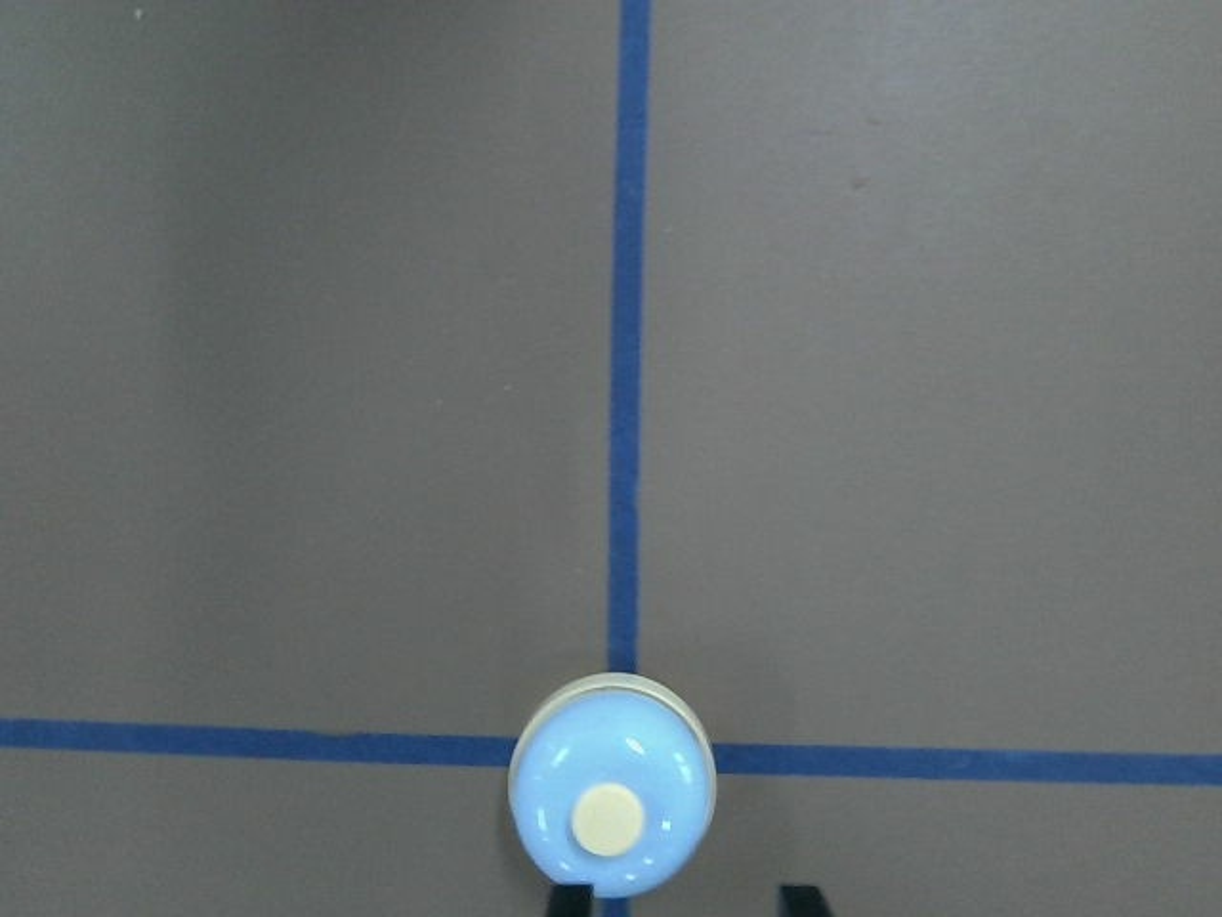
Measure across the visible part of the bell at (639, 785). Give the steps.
Physical size ~ 6.0 cm
Opposite edges: (510, 785), (715, 785)
Size in the image = 715 - 510 = 205 px
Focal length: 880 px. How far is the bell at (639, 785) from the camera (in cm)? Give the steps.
Distance = focal length * physical size / size in the image = 880 * 6.0 / 205 = 25.8 cm
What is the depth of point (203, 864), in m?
0.290
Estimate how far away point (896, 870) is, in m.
0.277
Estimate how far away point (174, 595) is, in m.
0.292
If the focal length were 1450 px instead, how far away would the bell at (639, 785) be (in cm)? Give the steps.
Distance = focal length * physical size / size in the image = 1450 * 6.0 / 205 = 42.4 cm
